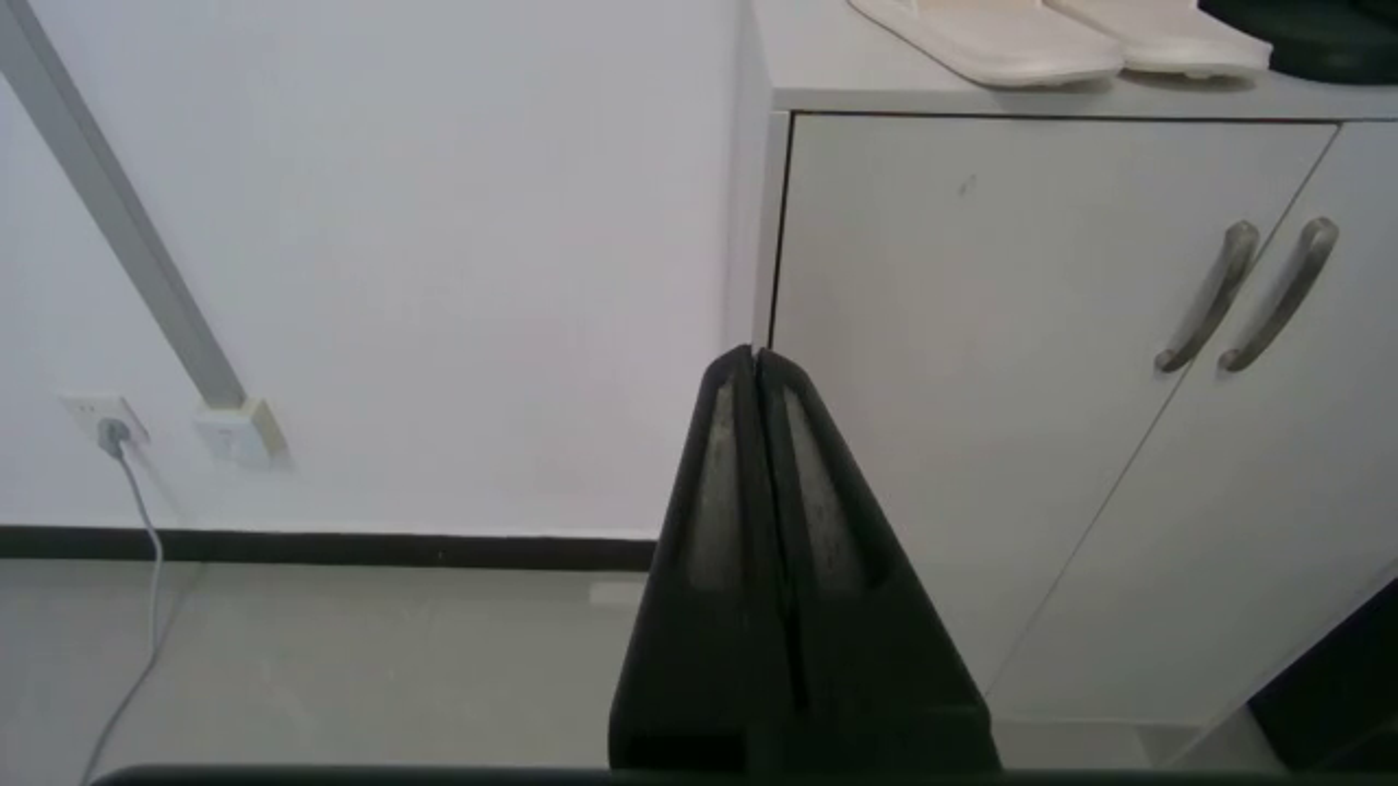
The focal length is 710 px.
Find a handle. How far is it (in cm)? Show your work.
Position in the image: (1322, 232)
Edges: (1234, 371), (1331, 221)
Size in the image = sqrt((1331 - 1234)^2 + (371 - 221)^2) = 179 px
Physical size ≈ 9.2 cm
Depth = focal length * physical size / size in the image = 710 * 9.2 / 179 = 36.5 cm
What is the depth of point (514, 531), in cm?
95.6
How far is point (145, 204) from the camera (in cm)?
65.3
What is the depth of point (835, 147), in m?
0.323
